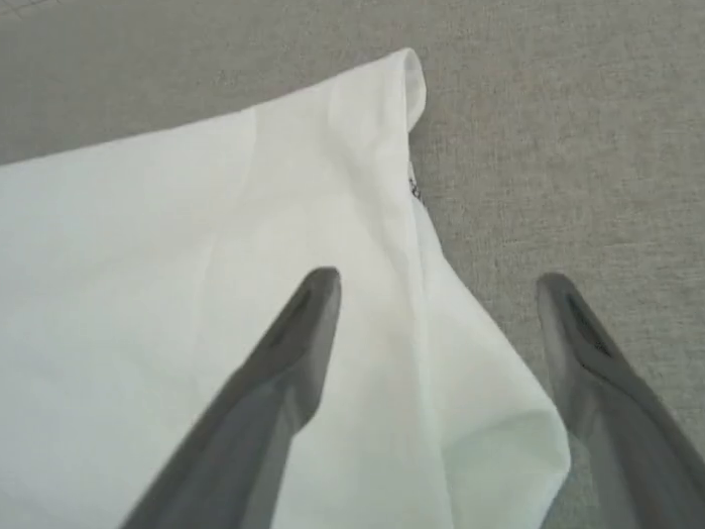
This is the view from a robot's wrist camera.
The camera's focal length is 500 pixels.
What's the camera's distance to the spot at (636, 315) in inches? 5.1
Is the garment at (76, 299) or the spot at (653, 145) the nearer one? spot at (653, 145)
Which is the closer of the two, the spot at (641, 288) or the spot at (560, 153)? spot at (641, 288)
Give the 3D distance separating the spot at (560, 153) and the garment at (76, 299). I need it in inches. 7.2
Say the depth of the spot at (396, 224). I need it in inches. 5.8
